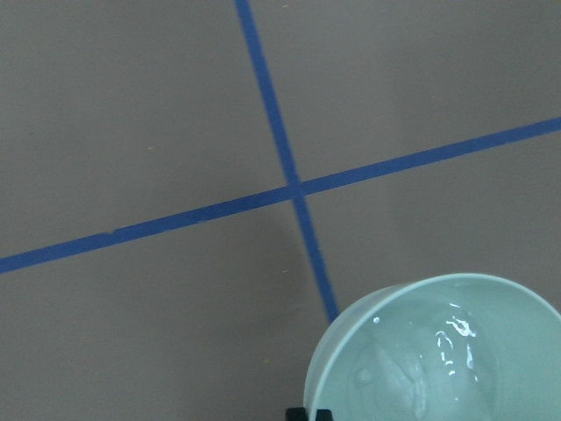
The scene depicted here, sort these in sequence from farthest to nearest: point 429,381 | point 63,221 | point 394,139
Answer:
point 394,139, point 63,221, point 429,381

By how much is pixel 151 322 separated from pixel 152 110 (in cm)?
15.0

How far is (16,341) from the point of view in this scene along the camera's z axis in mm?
279

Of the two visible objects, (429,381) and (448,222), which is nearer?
(429,381)

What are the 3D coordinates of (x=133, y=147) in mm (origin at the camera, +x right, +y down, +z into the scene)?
(-102, -45, 284)

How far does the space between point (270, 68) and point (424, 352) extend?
0.211 metres

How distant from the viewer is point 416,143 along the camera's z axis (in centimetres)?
30.6

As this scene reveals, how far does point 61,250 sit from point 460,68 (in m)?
0.319

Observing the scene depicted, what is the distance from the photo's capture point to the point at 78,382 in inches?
11.18

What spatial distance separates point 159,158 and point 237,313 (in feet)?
0.406

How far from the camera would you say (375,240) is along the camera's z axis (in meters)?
0.304

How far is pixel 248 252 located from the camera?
0.966 ft

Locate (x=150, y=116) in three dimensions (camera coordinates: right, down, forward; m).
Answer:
(-0.091, -0.067, 0.284)

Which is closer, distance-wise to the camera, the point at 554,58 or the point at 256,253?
the point at 256,253

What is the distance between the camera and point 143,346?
0.288 metres

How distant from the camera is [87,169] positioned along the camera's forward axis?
0.921 feet

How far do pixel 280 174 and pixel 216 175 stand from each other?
4.6 centimetres

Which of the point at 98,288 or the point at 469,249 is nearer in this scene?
the point at 98,288

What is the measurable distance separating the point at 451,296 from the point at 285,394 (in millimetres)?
151

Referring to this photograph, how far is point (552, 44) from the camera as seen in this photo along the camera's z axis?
0.317 metres

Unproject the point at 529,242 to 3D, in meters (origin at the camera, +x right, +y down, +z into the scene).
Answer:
(0.195, 0.024, 0.318)

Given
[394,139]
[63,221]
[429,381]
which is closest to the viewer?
[429,381]

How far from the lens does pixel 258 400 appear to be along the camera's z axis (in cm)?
29.8
